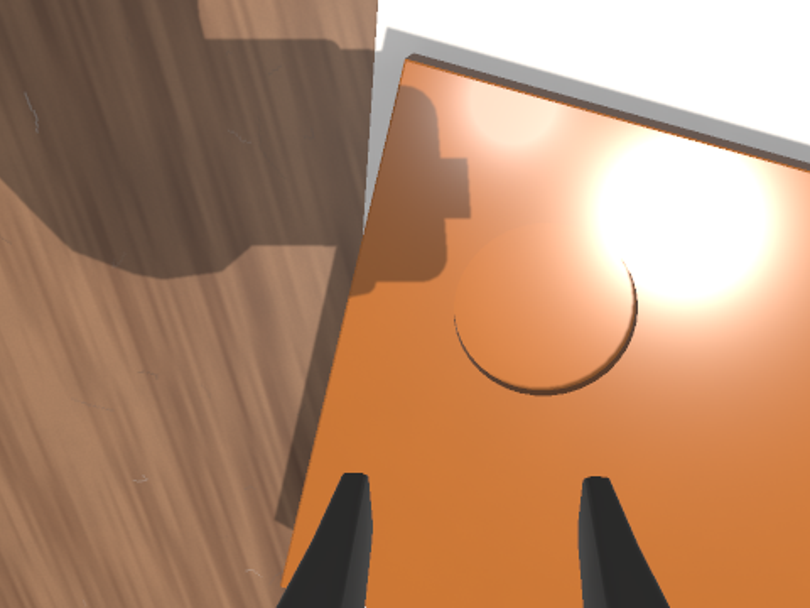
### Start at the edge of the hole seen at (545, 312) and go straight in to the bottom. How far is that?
Around 0.4 centimetres

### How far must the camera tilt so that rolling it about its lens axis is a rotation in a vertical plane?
Around 70 degrees

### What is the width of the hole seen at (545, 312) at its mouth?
Around 4.9 centimetres

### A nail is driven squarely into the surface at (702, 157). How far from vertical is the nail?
Around 0 degrees

